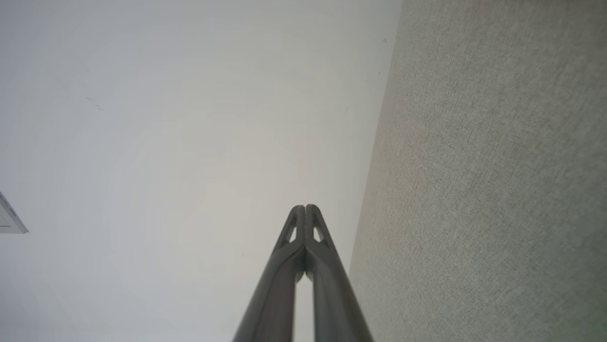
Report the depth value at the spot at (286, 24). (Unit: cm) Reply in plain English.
Along the camera's viewing axis, the spot at (286, 24) is 50.1cm out.
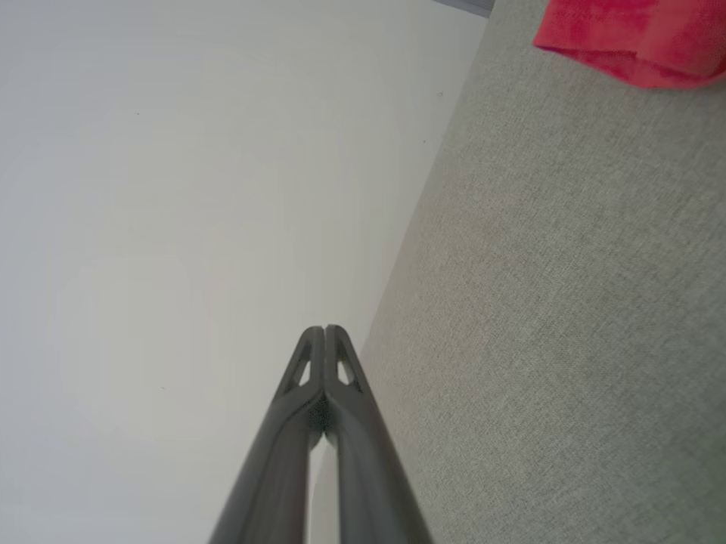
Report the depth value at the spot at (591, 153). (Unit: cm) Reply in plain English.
Along the camera's viewing axis, the spot at (591, 153) is 18.5cm out.
